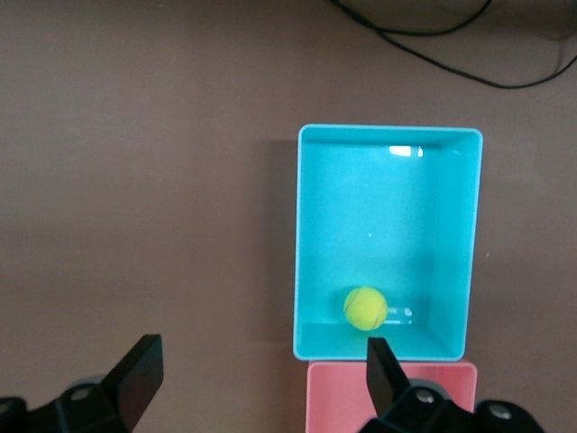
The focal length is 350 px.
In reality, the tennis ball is 2.6 inches wide.
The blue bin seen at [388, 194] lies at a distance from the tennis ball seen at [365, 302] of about 6.8 inches.
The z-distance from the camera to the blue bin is 21.9 inches.
